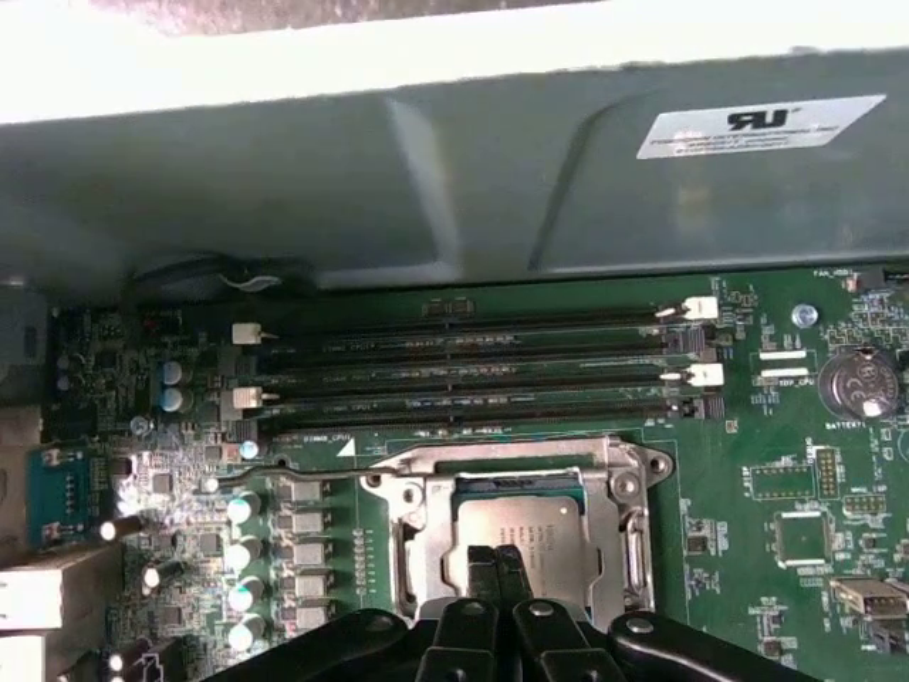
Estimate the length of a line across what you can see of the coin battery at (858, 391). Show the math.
True size ≈ 2.3 cm
Edges: (855, 349), (861, 420)
Size in the image = √((861 - 855)² + (420 - 349)²) = 71 px
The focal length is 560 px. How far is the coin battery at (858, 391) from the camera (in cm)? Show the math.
Depth = focal length × true size / size in the image = 560 × 2.3 / 71 = 18.1 cm
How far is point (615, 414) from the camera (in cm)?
18.4
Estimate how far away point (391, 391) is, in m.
0.19
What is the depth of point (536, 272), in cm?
18.1
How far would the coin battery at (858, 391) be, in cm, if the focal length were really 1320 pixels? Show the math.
Depth = focal length × true size / size in the image = 1320 × 2.3 / 71 = 42.8 cm
